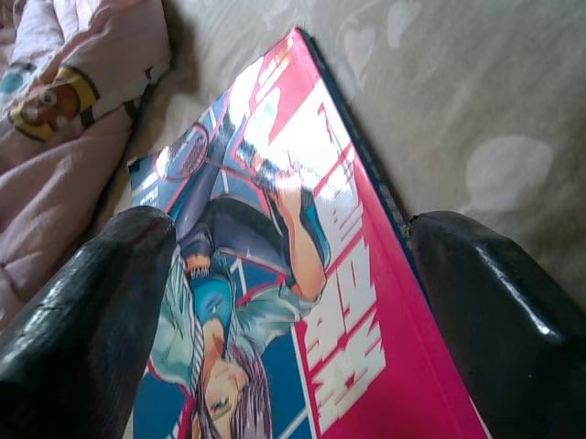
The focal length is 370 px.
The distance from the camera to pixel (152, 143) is 28.9 cm.
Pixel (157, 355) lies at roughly 18.1 cm from the camera.
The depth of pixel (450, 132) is 11.9 cm.
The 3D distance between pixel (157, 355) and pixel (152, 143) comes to 17.2 cm.
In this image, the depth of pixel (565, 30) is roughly 10.1 cm.
